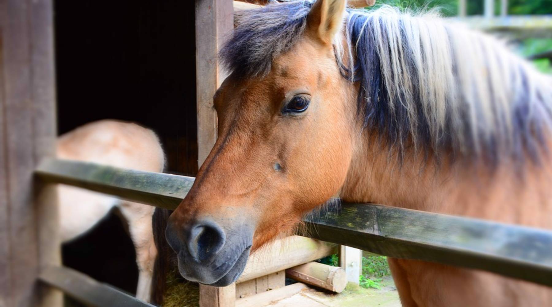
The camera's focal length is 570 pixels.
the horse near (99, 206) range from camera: 3.26 m.
